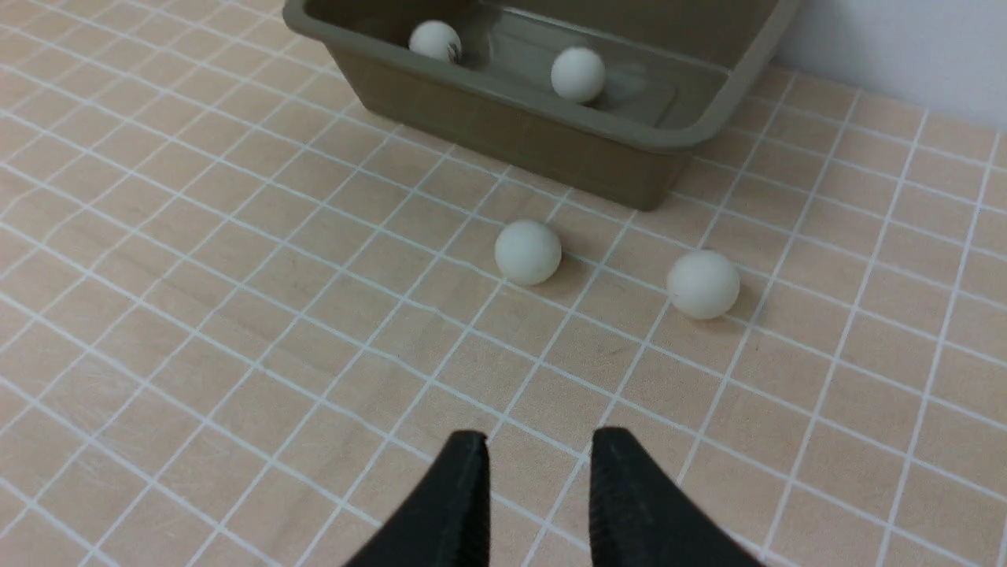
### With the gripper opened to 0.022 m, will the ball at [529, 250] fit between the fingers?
no

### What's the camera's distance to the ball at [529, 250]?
~41.6 cm

